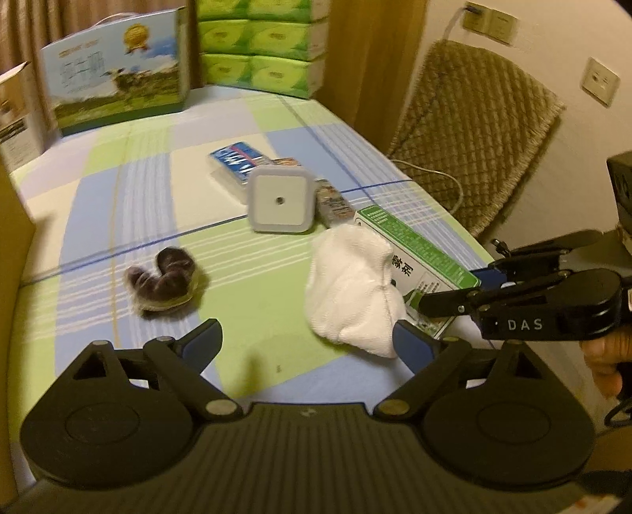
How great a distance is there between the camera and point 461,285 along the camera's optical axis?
0.641 feet

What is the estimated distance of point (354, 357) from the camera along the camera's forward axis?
0.710 feet

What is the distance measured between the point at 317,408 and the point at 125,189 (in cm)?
36.6

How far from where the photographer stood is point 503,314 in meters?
0.130

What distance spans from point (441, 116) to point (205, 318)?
0.793 metres

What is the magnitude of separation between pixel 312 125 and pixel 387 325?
392mm

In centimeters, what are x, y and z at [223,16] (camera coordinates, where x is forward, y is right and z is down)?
(44.0, -17.1, -47.7)

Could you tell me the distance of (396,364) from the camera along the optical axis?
214 millimetres

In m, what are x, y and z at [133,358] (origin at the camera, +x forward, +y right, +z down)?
(0.083, -0.059, 0.036)

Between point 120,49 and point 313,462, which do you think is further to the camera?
point 120,49

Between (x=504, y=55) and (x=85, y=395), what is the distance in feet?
2.963

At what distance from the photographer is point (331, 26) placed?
0.577 m

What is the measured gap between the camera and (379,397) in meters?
0.195

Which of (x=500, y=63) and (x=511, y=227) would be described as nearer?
(x=500, y=63)

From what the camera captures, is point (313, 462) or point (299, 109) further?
point (299, 109)

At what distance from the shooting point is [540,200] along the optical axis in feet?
1.927

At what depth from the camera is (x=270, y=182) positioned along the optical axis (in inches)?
10.75

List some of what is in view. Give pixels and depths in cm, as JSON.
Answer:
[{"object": "white sock", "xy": [352, 289], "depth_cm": 19.0}, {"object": "bedsheet", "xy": [138, 190], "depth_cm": 32.0}, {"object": "green box", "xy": [419, 253], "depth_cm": 21.3}]
